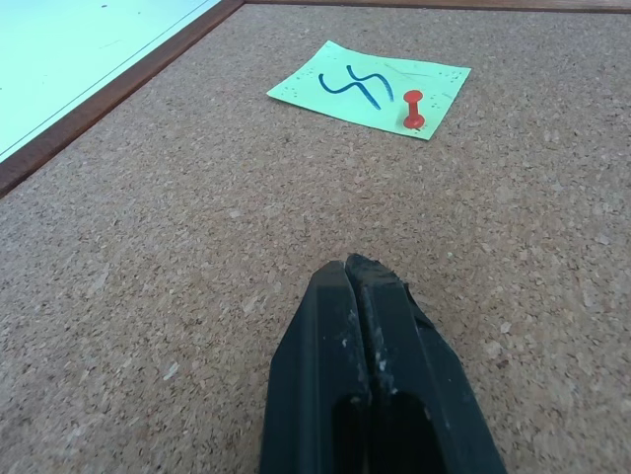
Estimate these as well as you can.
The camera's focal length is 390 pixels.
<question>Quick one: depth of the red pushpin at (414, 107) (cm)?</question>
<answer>roughly 14.2 cm</answer>
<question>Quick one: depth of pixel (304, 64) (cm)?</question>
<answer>roughly 19.1 cm</answer>
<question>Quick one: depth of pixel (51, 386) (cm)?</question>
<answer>roughly 9.7 cm</answer>
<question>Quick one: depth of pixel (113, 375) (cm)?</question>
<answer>roughly 9.7 cm</answer>
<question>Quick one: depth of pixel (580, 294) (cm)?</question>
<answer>roughly 9.6 cm</answer>
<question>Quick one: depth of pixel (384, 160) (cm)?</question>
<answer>roughly 13.7 cm</answer>
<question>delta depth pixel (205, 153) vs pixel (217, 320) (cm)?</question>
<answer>roughly 4.8 cm</answer>
